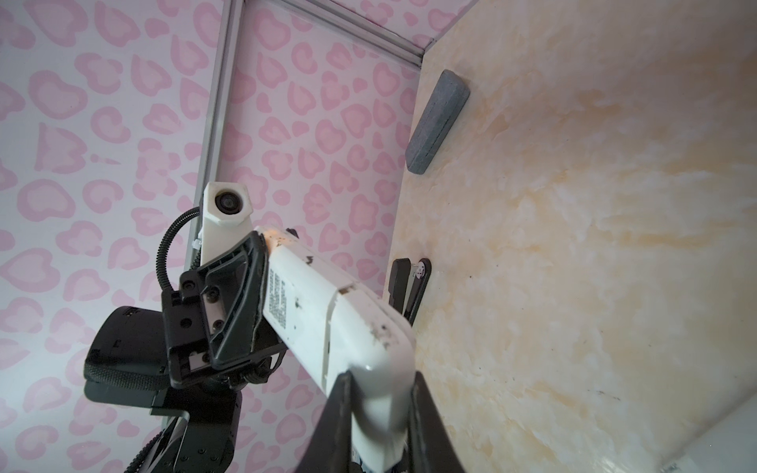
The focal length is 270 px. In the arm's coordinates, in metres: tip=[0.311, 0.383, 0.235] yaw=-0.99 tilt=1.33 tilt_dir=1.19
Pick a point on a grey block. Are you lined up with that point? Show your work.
Grey block: pixel (436, 122)
Where the gripper would land if it went straight down: (684, 379)
Error right in the image ≈ -0.155 m
Error up in the image ≈ 0.362 m
Image right, in the arm's axes = (cos(yaw), sin(yaw)) = (cos(-0.99), sin(-0.99)) = (0.549, -0.836)
Image up, in the arm's axes = (-sin(yaw), cos(yaw)) = (0.836, 0.549)
Move = error right × image right + error up × image up = -0.155 × (0.549, -0.836) + 0.362 × (0.836, 0.549) = (0.218, 0.328) m
Target = tip + move = (0.311, 0.383) + (0.218, 0.328) = (0.529, 0.711) m
Length of the move = √(0.218² + 0.328²) = 0.394 m
Lined up (within 0.02 m)? 0.394 ≥ 0.02, so no
